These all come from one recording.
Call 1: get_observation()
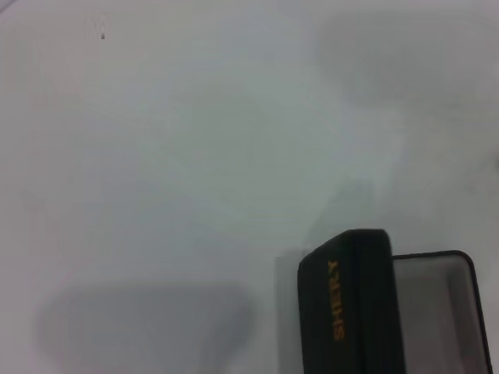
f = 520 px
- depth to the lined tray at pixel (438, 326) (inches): 10
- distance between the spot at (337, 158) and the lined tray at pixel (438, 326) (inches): 4
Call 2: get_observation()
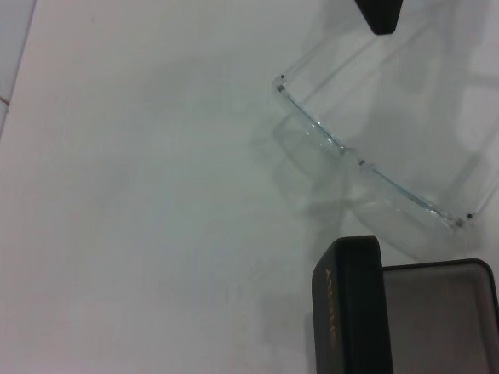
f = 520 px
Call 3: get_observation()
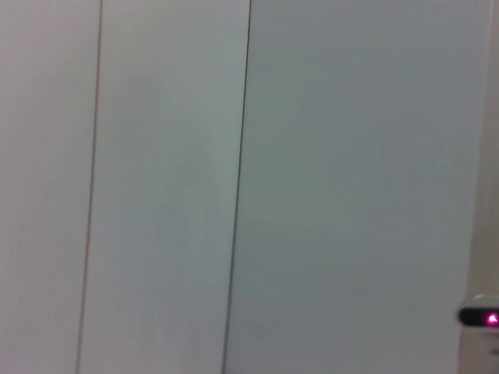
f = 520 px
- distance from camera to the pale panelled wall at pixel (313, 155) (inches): 35
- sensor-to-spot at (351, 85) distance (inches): 34
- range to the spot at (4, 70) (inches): 17
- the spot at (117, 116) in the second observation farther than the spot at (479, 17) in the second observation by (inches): 4
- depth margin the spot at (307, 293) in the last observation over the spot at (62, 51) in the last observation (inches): 15
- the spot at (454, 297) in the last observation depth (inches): 32
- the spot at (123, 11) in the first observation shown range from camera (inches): 13
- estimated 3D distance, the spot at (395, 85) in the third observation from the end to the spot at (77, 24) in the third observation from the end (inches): 8
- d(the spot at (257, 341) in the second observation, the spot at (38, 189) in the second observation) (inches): 9
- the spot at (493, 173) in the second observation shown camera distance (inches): 12
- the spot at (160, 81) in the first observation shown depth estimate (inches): 12
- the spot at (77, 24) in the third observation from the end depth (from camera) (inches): 13
